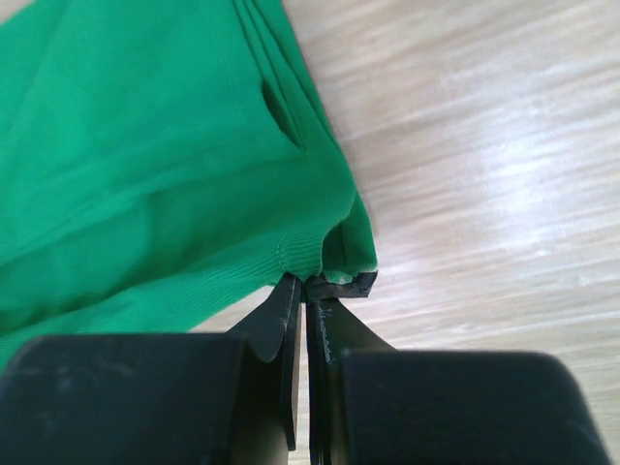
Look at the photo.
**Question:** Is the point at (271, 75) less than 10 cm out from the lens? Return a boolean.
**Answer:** false

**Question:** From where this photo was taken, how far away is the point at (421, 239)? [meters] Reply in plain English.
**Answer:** Seen from the camera, the point at (421, 239) lies at a depth of 0.209 m.

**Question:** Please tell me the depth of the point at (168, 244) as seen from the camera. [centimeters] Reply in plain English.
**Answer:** Measured from the camera, the point at (168, 244) is 23.1 cm away.

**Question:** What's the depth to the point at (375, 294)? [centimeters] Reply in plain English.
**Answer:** The point at (375, 294) sits 22.6 cm from the camera.

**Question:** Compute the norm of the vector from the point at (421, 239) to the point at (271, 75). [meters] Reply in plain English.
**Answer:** The point at (421, 239) and the point at (271, 75) sit about 0.117 m from each other.

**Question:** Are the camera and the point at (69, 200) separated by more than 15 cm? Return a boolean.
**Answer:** true

